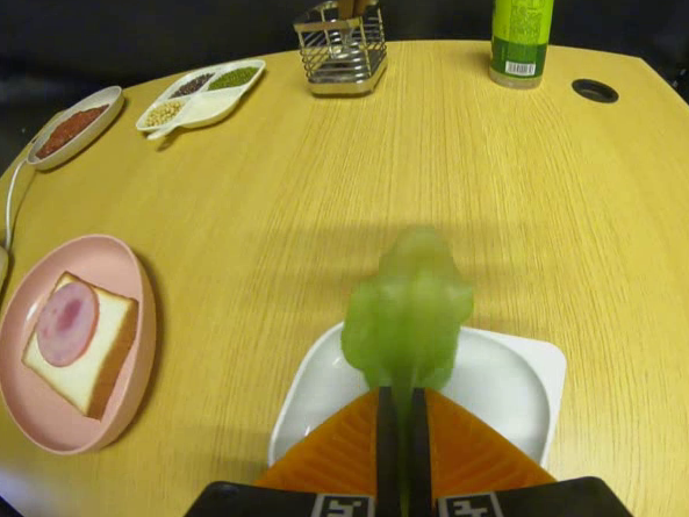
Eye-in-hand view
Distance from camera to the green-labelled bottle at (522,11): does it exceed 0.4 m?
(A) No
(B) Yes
A
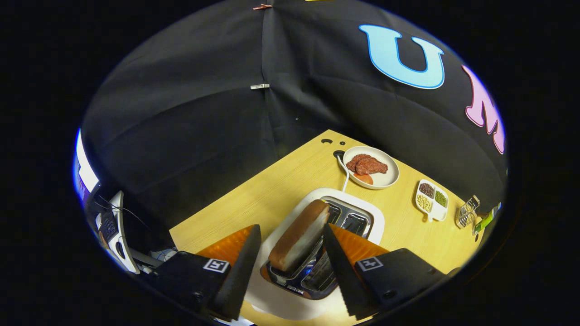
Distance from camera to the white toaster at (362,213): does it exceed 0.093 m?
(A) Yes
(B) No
A
